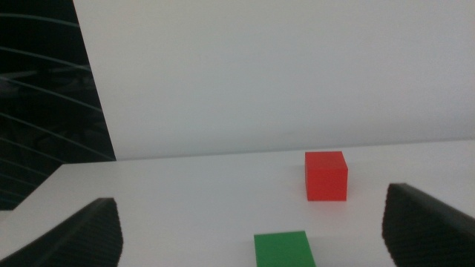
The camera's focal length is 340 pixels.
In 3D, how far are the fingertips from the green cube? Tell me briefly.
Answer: My estimate: 20.2 cm.
